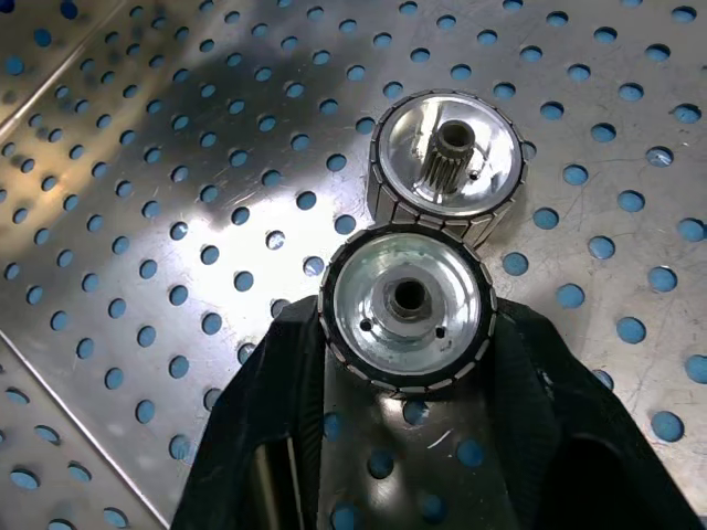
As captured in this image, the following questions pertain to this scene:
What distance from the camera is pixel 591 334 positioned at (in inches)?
4.01

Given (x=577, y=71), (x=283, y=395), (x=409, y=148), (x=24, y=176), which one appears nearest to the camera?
(x=283, y=395)

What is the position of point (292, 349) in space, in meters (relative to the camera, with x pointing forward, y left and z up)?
(0.079, 0.011, -0.015)

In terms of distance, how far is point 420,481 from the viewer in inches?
3.84

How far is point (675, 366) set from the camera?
97 millimetres

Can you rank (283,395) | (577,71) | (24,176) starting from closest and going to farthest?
(283,395) → (577,71) → (24,176)

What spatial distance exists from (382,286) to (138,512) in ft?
0.273

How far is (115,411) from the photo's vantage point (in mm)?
114

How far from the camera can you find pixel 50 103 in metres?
0.160

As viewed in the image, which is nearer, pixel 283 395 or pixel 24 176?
pixel 283 395

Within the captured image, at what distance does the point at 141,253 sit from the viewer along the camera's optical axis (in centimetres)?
12.8

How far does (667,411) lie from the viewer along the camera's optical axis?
9.4 cm

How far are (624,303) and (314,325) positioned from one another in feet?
0.242

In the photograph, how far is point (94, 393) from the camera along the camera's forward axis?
0.117 meters

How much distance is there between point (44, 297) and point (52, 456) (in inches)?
1.83

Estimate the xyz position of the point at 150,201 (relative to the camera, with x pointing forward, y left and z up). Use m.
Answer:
(0.136, 0.063, 0.021)

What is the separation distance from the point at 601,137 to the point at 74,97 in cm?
17.8

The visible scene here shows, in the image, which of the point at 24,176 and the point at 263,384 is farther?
the point at 24,176

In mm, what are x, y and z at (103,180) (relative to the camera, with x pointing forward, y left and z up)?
(142, 82, 29)

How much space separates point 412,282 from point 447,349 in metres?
0.015

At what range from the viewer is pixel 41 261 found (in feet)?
0.444

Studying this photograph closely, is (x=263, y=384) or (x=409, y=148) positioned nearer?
(x=263, y=384)

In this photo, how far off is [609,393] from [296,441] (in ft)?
0.155
